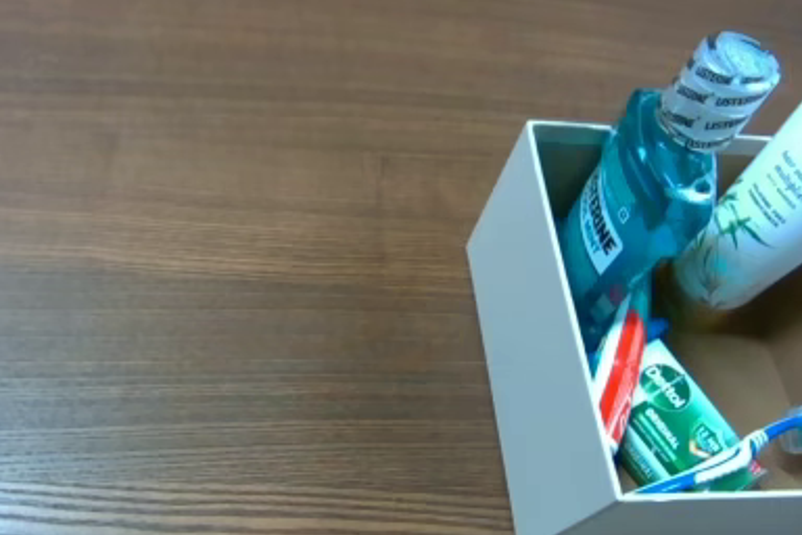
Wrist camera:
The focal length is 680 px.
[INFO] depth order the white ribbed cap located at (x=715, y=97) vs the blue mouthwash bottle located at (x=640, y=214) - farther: blue mouthwash bottle
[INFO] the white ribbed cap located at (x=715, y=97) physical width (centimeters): 2.9
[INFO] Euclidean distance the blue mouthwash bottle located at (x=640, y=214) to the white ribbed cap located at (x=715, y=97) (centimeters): 5.3
